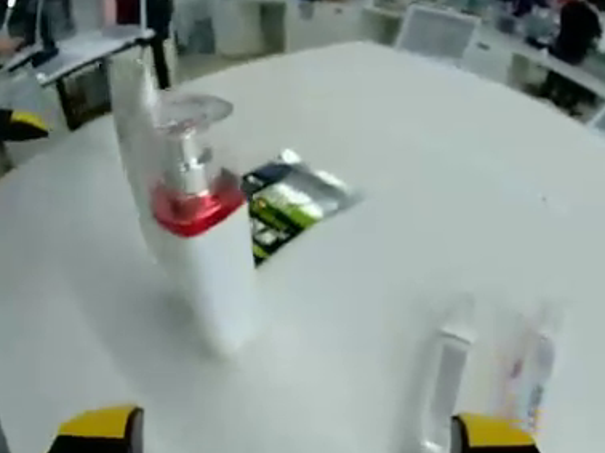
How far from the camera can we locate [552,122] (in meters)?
0.624

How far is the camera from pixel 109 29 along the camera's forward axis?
0.689 m

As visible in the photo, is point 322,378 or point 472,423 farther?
point 322,378

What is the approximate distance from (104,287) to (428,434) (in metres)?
0.284

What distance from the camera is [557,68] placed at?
1624 millimetres

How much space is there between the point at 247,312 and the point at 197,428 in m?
0.084

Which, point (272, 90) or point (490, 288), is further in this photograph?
point (272, 90)

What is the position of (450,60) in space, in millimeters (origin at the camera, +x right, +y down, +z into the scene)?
(829, -960, 1626)

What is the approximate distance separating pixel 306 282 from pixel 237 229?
0.126m

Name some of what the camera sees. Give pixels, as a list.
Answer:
- small clear tube (437, 396)

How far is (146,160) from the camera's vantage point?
0.514 ft

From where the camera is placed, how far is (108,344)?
22.1 cm

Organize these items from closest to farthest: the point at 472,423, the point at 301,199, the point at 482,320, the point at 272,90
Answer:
the point at 472,423
the point at 482,320
the point at 301,199
the point at 272,90

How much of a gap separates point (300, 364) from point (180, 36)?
175.63 inches

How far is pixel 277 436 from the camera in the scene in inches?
7.05

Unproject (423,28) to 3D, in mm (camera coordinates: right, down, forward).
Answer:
(615, -1036, 1453)

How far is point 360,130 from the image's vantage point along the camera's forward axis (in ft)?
1.577

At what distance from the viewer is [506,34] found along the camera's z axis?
8.049 feet
